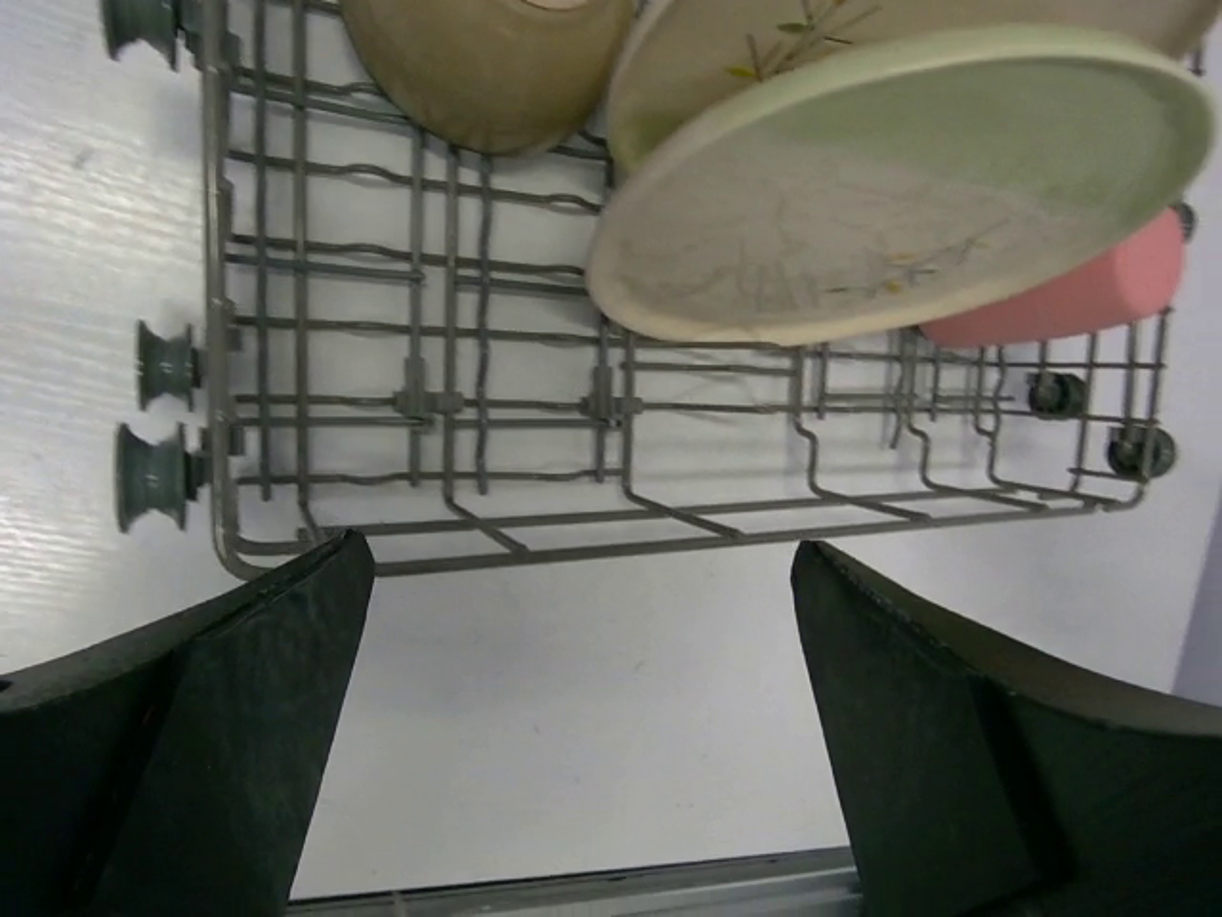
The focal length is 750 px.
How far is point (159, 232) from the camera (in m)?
0.258
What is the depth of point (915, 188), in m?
0.245
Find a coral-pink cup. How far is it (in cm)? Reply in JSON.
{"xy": [1121, 287], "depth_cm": 32.6}
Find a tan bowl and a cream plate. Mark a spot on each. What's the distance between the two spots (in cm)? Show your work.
Tan bowl: pixel (499, 75), depth ≈ 25.6 cm
Cream plate: pixel (913, 180), depth ≈ 24.1 cm
Difference in the image plane ≈ 14.3 cm
Depth difference = 25.6 - 24.1 = 1.5 cm
Total distance = √(difference in the image plane² + depth difference²) = √(14.3² + 1.5²) = 14.4 cm
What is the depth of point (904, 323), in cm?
36.5
